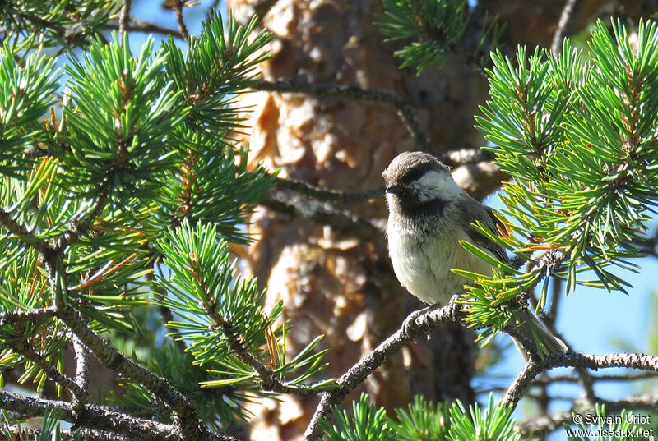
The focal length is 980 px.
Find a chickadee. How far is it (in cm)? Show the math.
Location: (441, 234)
Endpoints: (390, 163), (526, 357)
Size in the image = sqrt((526 - 390)^2 + (357 - 163)^2) = 237 px
Actual size: about 11.3 cm
Depth = focal length * actual size / size in the image = 980 * 11.3 / 237 = 46.7 cm
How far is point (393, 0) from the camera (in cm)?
45.1
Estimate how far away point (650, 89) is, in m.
0.30
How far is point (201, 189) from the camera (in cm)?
36.0
